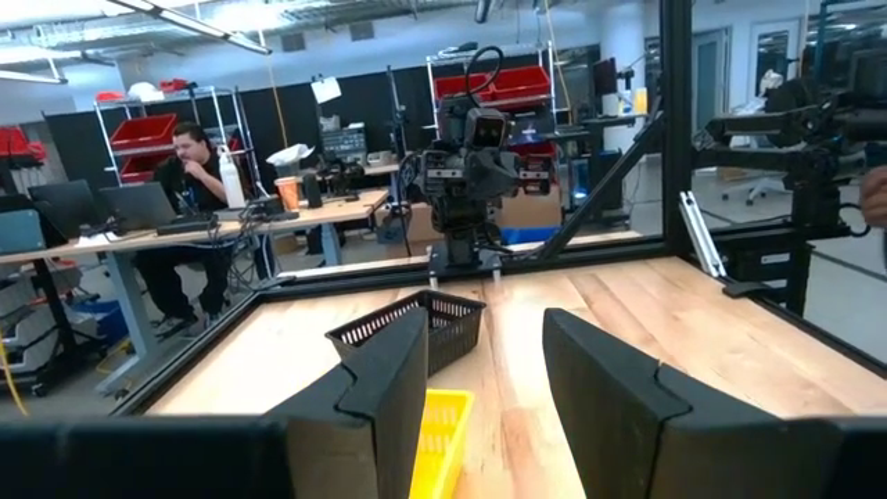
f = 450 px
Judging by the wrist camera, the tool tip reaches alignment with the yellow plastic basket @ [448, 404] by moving down.
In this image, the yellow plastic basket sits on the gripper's left.
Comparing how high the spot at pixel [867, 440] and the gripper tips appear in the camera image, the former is lower.
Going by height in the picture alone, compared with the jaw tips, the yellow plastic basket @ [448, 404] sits lower.
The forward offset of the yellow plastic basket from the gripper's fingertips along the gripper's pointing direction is 0.191 meters.
